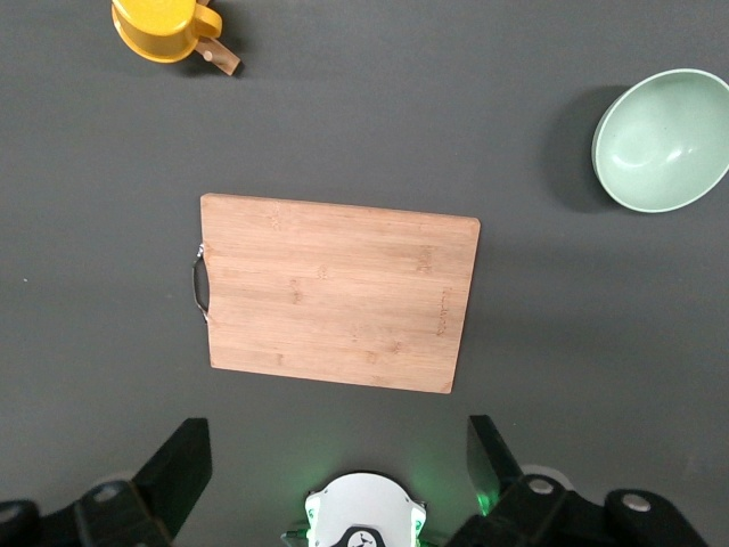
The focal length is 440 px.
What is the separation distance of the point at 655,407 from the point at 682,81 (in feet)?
1.34

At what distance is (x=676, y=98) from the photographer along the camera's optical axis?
44.0 centimetres

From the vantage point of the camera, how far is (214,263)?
55.1cm

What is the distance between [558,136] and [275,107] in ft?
1.03

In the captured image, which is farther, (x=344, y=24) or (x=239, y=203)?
(x=239, y=203)

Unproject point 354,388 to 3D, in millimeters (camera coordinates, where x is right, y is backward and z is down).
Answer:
(-18, -612, 152)

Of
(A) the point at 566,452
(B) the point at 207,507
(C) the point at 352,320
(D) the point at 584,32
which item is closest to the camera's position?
(D) the point at 584,32

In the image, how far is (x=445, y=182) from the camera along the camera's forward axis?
50.8 cm

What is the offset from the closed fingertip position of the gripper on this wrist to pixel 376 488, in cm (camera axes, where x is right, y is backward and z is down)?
(2.3, -48.6, 24.8)

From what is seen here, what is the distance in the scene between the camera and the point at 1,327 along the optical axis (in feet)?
2.03

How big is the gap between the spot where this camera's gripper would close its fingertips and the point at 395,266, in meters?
0.38

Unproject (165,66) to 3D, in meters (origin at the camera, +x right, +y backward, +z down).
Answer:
(-0.224, -0.486, -0.235)

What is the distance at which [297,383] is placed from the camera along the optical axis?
0.62 meters

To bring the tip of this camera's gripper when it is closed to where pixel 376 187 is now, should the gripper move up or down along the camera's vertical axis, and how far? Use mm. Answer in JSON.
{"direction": "up", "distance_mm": 168}

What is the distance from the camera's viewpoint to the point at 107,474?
27.67 inches

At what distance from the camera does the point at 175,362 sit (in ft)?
2.03

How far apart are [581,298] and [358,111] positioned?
35.0 centimetres

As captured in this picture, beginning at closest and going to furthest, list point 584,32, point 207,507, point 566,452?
point 584,32 < point 566,452 < point 207,507

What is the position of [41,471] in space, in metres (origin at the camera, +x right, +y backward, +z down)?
(-0.529, -0.710, 0.313)

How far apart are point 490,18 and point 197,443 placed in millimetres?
478

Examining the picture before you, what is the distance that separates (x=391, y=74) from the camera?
1.551 ft

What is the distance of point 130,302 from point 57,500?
1.368 feet

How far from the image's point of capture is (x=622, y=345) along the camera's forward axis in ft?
1.84

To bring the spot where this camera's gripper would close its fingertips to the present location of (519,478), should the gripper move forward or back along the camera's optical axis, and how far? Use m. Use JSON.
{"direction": "back", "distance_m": 0.050}

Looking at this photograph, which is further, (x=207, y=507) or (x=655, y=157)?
(x=207, y=507)

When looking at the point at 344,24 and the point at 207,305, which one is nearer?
the point at 344,24

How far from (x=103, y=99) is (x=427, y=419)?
57.4cm
